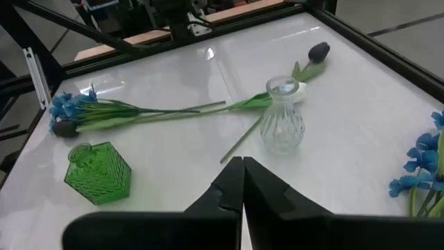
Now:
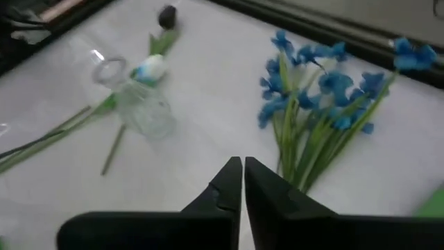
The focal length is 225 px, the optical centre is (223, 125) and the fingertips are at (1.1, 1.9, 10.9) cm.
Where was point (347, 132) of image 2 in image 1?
out of view
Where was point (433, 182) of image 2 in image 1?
out of view
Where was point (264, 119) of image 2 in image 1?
[399, 189]
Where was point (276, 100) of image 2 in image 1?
[423, 178]
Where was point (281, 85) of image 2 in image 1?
[435, 165]
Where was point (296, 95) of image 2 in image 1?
out of view
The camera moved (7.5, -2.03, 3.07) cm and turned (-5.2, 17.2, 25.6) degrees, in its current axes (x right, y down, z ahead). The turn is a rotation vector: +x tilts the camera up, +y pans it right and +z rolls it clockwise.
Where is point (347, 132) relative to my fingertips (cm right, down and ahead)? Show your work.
Same point in image 1: out of view, so can't triangulate
Estimated depth ~ 23.1 cm
Right of the camera ~ 12.9 cm
Down from the camera ~ 0.7 cm
From the fingertips = (right, down, depth) - fingertips = (12.9, 0.7, 23.1) - (1.1, 1.9, 10.9) = (11.8, -1.2, 12.2) cm
Is that point where the fingertips would close? no
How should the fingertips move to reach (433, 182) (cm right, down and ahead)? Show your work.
Same point in image 1: out of view, so can't triangulate
Estimated depth ~ 20.5 cm
Right of the camera ~ 19.5 cm
Down from the camera ~ 5.3 cm
From the fingertips = (right, down, depth) - fingertips = (19.5, 5.3, 20.5) - (1.1, 1.9, 10.9) = (18.4, 3.4, 9.6) cm
Is that point where the fingertips would close? no
